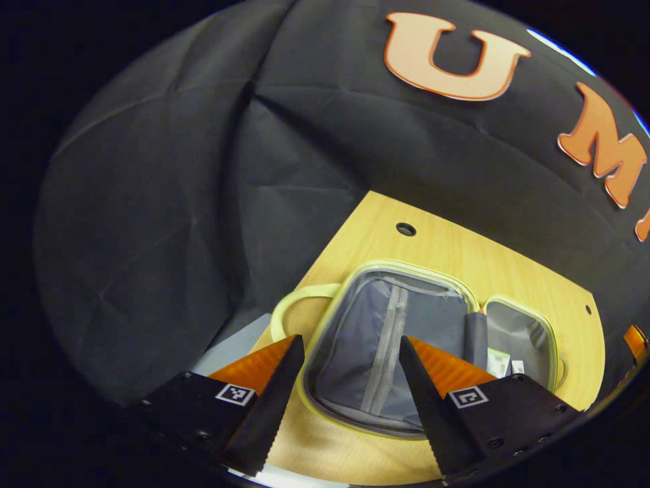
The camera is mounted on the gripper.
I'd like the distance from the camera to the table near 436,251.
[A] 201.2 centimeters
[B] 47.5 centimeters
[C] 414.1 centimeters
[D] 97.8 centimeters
B
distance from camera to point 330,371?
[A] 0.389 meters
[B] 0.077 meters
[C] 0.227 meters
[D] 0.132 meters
C
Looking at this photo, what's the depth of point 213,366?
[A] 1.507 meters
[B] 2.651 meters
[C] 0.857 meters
C
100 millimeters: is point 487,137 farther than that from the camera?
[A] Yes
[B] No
A
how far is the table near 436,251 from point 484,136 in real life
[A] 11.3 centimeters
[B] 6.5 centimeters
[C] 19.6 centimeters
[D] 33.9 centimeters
D
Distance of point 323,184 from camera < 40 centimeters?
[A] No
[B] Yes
A
